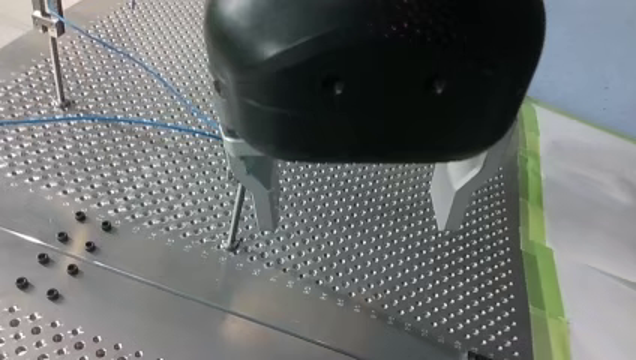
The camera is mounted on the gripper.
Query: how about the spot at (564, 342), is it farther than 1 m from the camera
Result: No.
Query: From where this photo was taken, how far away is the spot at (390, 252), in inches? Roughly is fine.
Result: 23 in.
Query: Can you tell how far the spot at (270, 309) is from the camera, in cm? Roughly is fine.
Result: 48 cm.
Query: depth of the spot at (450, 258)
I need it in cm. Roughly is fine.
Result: 60 cm.
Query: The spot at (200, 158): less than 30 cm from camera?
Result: No.
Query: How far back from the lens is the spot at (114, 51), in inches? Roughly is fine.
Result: 28 in.
